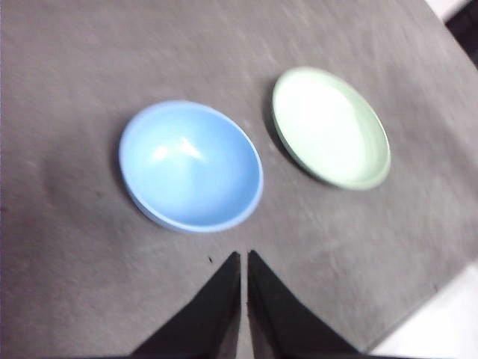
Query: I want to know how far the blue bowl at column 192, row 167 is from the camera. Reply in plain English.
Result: Roughly 0.365 metres.
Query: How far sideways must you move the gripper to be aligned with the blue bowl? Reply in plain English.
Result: Probably 0.057 metres left.
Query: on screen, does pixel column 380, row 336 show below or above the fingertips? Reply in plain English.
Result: Pixel column 380, row 336 appears below the fingertips in the picture.
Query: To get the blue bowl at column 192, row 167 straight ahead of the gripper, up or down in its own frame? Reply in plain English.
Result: Shift down.
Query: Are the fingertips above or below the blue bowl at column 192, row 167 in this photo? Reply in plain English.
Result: The fingertips appear below the blue bowl at column 192, row 167 in the photo.
